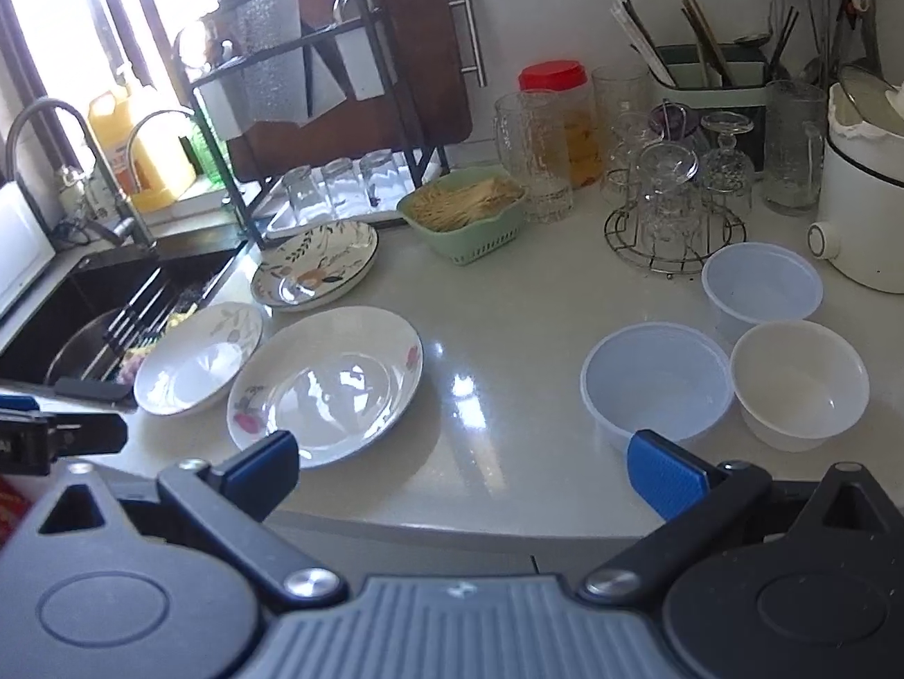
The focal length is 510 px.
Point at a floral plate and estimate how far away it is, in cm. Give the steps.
Pixel: (307, 272)
Edges: (254, 298), (376, 237)
Span in pixels = sqrt((376 - 254)**2 + (298 - 237)**2) = 136 px
Actual span ~ 18.4 cm
Depth = focal length * actual span / span in pixels = 510 * 18.4 / 136 = 69.0 cm
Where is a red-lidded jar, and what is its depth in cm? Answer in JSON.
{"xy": [565, 78], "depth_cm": 60.5}
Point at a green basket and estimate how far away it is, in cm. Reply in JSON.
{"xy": [465, 244], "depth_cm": 57.2}
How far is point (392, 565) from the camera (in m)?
0.392
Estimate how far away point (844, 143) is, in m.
0.369
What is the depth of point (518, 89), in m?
0.695
